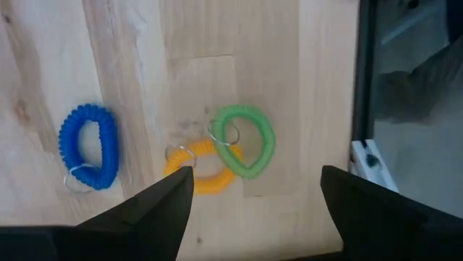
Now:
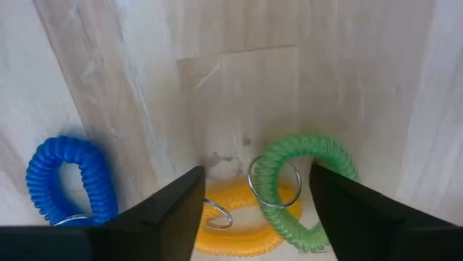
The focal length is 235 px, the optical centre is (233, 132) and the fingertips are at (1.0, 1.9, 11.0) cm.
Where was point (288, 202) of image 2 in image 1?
[231, 142]
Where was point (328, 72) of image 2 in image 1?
[252, 70]
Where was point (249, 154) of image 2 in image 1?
[208, 119]
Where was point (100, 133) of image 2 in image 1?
[113, 103]
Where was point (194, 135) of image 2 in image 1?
[174, 107]
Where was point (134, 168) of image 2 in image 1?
[133, 128]
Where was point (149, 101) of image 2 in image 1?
[148, 84]
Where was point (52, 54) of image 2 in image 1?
[91, 51]
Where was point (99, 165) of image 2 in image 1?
[110, 125]
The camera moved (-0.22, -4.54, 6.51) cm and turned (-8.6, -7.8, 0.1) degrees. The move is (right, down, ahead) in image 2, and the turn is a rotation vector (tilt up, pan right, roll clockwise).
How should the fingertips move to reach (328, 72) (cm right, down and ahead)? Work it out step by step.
Same point in image 1: (252, 70)
Lens distortion: small
Without the rotation = (252, 70) rotated by (8.6, 7.8, -0.1) degrees = (287, 28)
Parallax in y = 28 - 72 = -44 px
Pixels from centre = 28 - 132 = -104 px
Depth = (focal length * move down - pixels from centre * move ahead) / parallax = (235 * (-4.54) - (-104) * 6.51) / (-44) = (-1066.9 - (-677.04)) / (-44) = -389.86 / (-44) = 8.9 cm
Right of the camera = (x - centre x) * depth / focal length = (328 - 233) * 8.9 / 235 = 3.6 cm
Down from the camera = (y - centre y) * depth / focal length = (72 - 132) * 8.9 / 235 = -2.3 cm
From the fingertips = (right, down, depth) - fingertips = (3.6, -2.3, 8.9) - (1.0, 1.9, 11.0) = (2.6, -4.2, -2.1) cm
Would the fingertips close on that exact spot? no
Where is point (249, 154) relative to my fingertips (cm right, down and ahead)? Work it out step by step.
Same point in image 1: (208, 119)
Lens distortion: small
Without the rotation = (208, 119) rotated by (8.6, 7.8, -0.1) degrees = (240, 83)
Parallax in y = 83 - 154 = -71 px
Pixels from centre = 83 - 132 = -49 px
Depth = (focal length * move down - pixels from centre * move ahead) / parallax = (235 * (-4.54) - (-49) * 6.51) / (-71) = (-1066.9 - (-318.99)) / (-71) = -747.91 / (-71) = 10.5 cm
Right of the camera = (x - centre x) * depth / focal length = (249 - 233) * 10.5 / 235 = 0.7 cm
Down from the camera = (y - centre y) * depth / focal length = (154 - 132) * 10.5 / 235 = 1.0 cm
From the fingertips = (right, down, depth) - fingertips = (0.7, 1.0, 10.5) - (1.0, 1.9, 11.0) = (-0.3, -0.9, -0.5) cm
Would the fingertips close on that exact spot? yes
